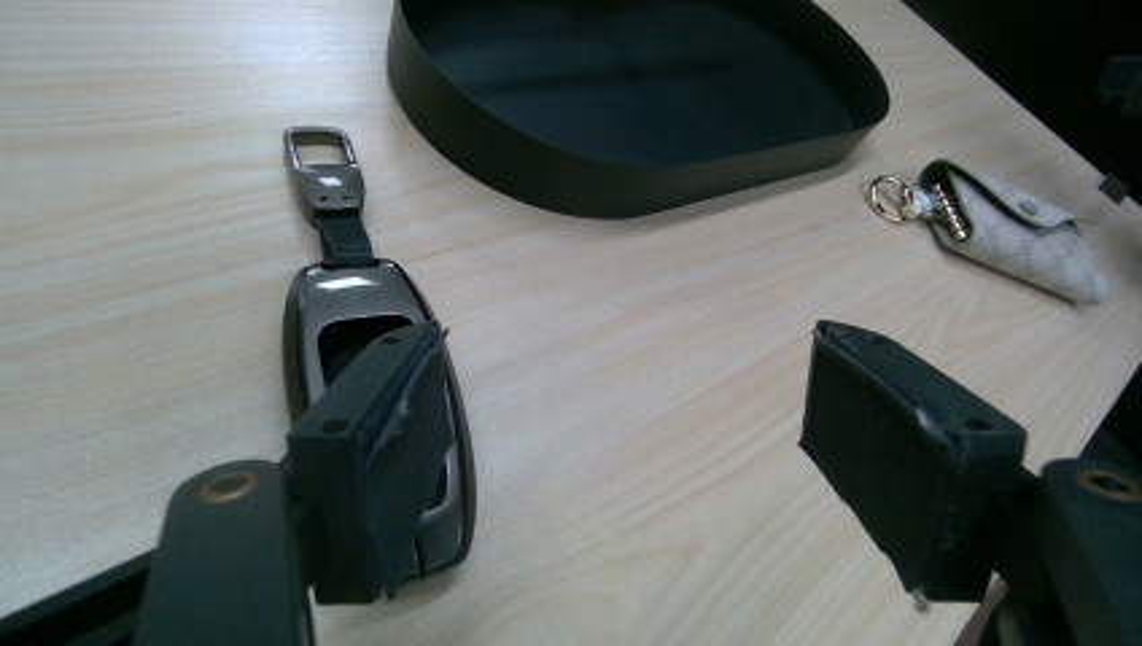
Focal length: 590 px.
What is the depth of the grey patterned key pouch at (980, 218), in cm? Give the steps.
Real size ≈ 13.0 cm
Edges: (881, 177), (1095, 266)
Apparent size = √((1095 - 881)² + (266 - 177)²) = 232 px
Distance from the camera = focal length · real size / apparent size = 590 · 13.0 / 232 = 33.1 cm
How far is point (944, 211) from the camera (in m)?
0.320
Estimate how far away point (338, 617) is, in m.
0.129
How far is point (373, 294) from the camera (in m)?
0.161
